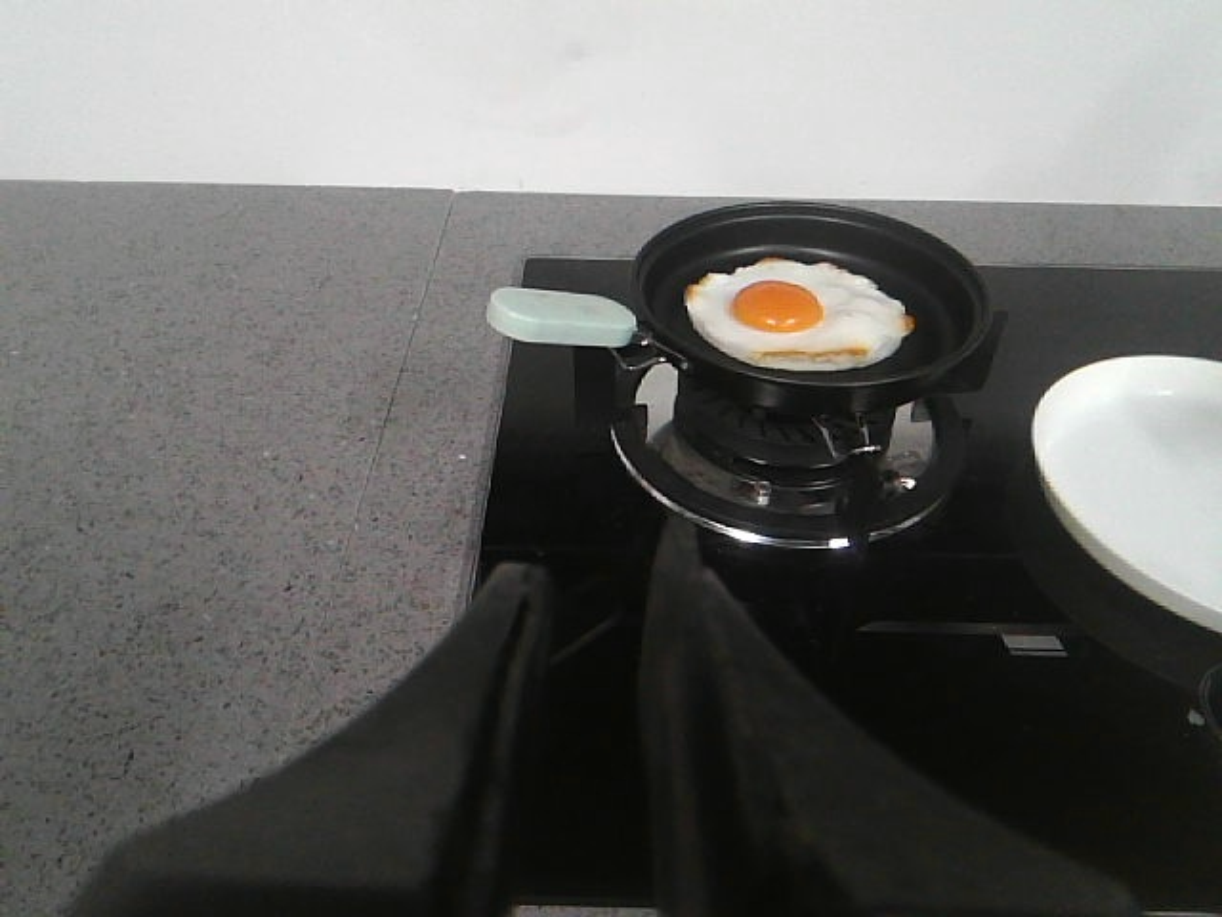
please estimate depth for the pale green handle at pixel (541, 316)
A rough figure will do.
36 cm

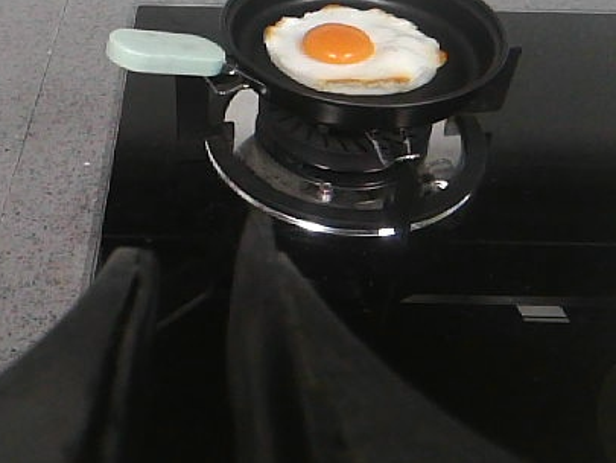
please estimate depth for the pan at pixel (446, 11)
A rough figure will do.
46 cm

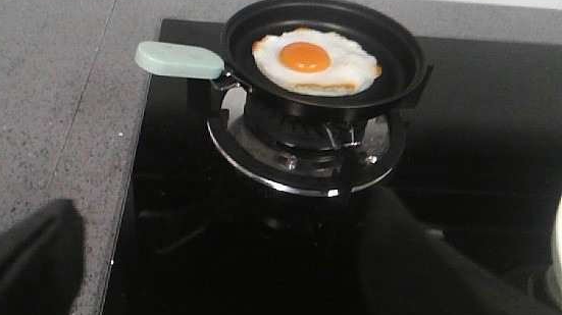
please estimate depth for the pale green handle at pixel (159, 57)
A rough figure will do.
33 cm

